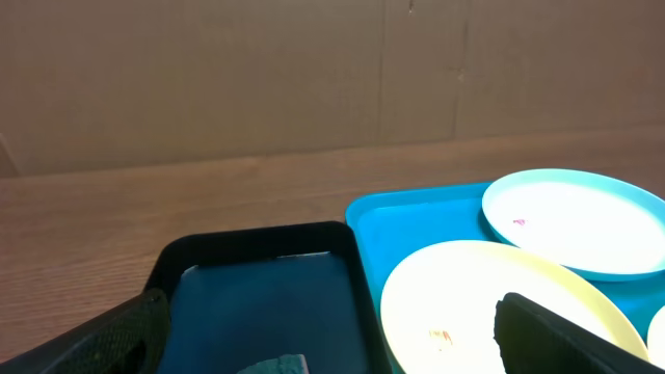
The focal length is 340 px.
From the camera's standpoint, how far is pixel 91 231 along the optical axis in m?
0.42

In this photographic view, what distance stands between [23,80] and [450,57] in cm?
68.9

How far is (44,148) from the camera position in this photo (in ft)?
1.88

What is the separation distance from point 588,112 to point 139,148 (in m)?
0.85

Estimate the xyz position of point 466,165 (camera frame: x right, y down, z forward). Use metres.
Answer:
(0.213, -0.036, 0.544)

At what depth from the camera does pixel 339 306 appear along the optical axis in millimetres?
301

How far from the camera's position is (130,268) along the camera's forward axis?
1.187 feet

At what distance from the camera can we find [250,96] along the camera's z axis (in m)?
0.57

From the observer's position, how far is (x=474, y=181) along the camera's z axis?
498 millimetres

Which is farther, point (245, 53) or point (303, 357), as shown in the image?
point (245, 53)

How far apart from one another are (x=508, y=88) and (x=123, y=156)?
70.6 centimetres

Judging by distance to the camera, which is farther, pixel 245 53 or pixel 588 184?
pixel 245 53

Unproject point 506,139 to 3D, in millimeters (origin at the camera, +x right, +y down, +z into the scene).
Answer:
(326, -91, 633)

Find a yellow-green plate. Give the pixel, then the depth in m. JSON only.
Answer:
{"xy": [469, 301], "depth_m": 0.299}

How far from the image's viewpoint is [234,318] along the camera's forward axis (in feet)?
0.97

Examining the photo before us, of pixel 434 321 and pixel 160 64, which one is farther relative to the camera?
pixel 160 64

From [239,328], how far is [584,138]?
67.7 centimetres

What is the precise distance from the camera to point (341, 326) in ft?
0.93

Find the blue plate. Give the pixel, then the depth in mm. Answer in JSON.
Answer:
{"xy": [577, 217], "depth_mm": 390}
